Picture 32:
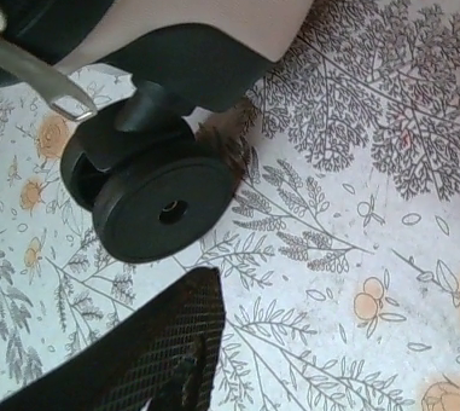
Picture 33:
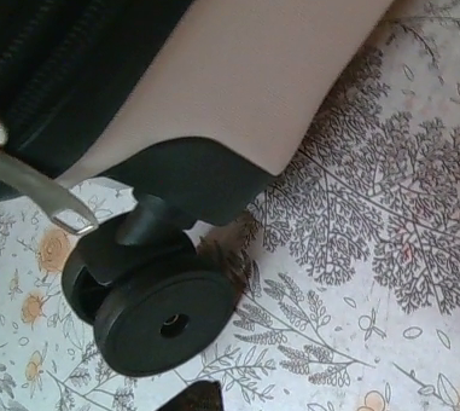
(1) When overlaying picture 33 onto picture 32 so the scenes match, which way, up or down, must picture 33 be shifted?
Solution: up
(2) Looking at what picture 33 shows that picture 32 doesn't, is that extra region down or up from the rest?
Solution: up
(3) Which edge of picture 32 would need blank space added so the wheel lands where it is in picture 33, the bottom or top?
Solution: top
